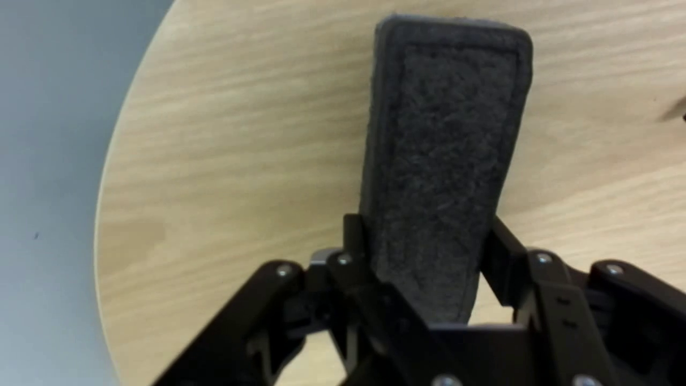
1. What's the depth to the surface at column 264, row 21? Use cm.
17.2 cm
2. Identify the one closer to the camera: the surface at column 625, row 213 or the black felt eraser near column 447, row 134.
The black felt eraser near column 447, row 134
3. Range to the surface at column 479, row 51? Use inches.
4.9 in
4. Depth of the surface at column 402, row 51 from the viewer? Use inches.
4.9 in
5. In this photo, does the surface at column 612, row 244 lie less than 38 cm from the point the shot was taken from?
Yes
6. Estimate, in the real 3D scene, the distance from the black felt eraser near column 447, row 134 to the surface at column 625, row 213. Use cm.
13.7 cm
